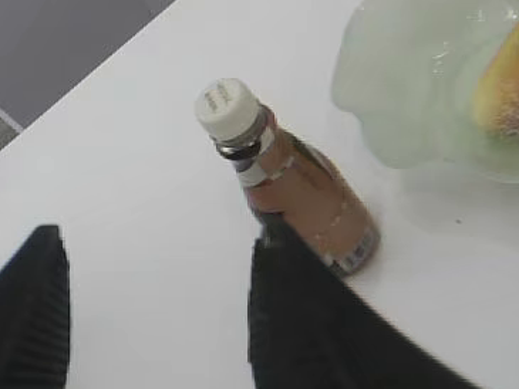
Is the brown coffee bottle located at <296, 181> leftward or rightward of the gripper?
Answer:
Right
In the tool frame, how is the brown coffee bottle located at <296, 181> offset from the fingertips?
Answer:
84 mm to the right, 136 mm down, 240 mm forward
